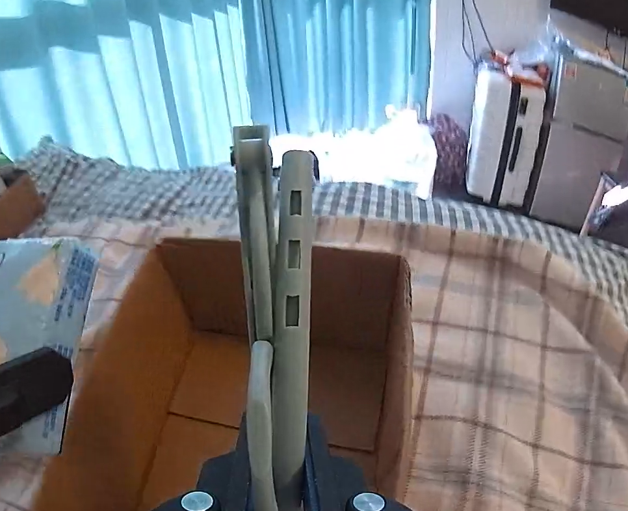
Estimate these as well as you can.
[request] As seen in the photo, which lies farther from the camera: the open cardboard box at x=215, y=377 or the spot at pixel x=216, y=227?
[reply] My answer is the spot at pixel x=216, y=227.
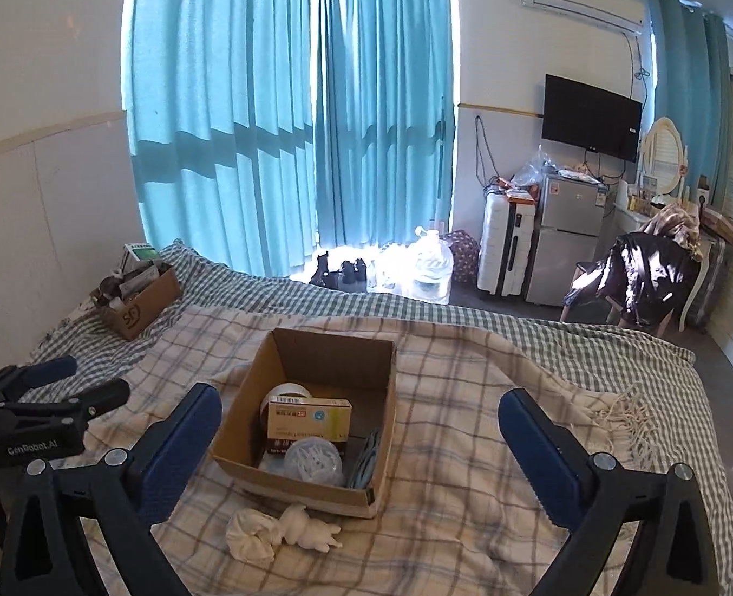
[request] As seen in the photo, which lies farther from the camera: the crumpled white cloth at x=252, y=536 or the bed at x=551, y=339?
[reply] My answer is the bed.
